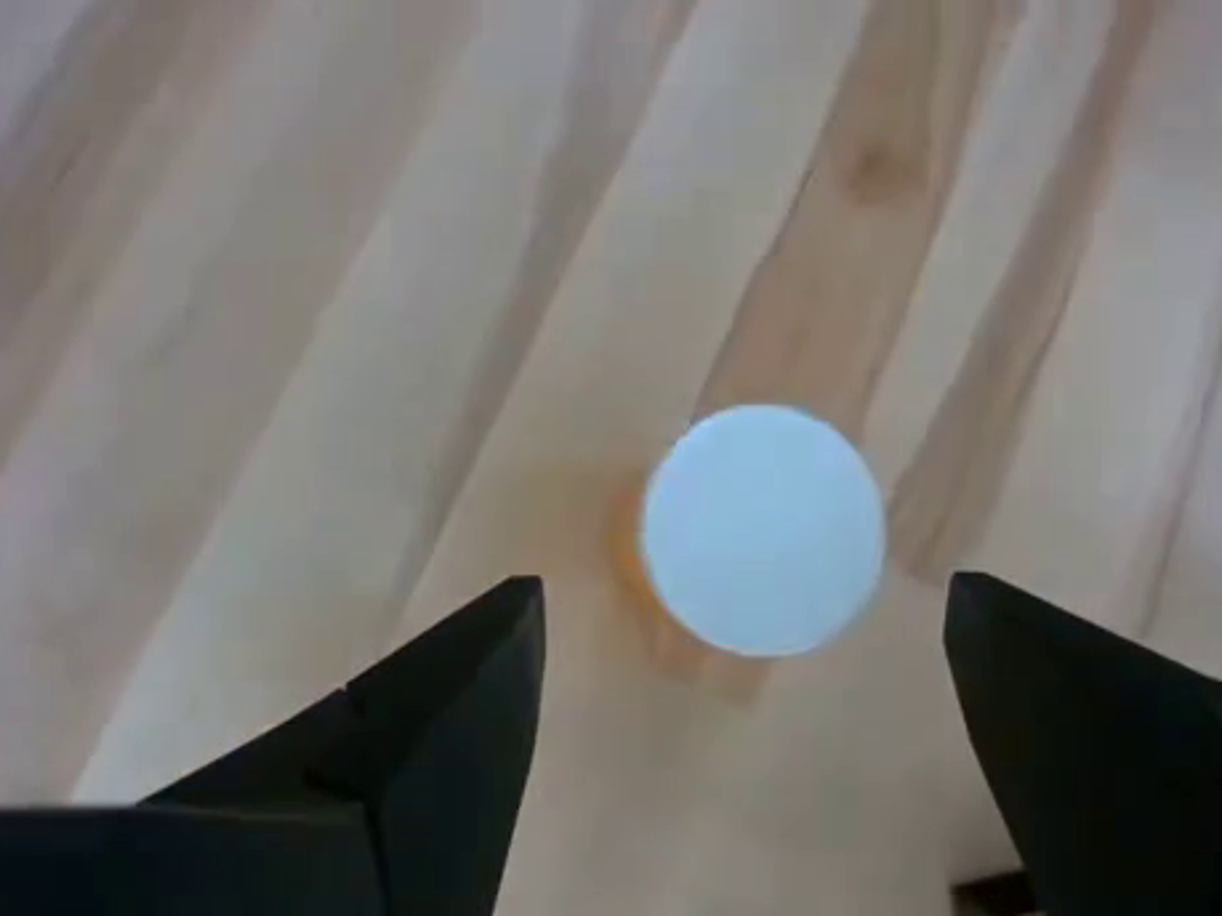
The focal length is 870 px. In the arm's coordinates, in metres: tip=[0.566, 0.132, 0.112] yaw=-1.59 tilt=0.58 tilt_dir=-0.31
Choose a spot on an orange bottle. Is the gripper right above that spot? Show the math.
Orange bottle: at (765, 533)
Going straight down, the gripper lands at: (704, 625)
Offset right in the picture ≈ 0.010 m
Offset up in the picture ≈ 0.015 m
Picture right, in the arm's axes = (cos(yaw), sin(yaw)) = (cos(-1.59), sin(-1.59)) = (-0.019, -1.000)
Picture up, in the arm's axes = (-sin(yaw), cos(yaw)) = (1.000, -0.019)
Move = offset right * picture right + offset up * picture up = 0.010 * (-0.019, -1.000) + 0.015 * (1.000, -0.019) = (0.015, -0.010) m
Goal = tip + move = (0.566, 0.132) + (0.015, -0.010) = (0.581, 0.122) m
Distance to move = sqrt(0.015^2 + (-0.010)^2) = 0.018 m
Lined up (within 0.02 m)? 0.018 < 0.02, so yes
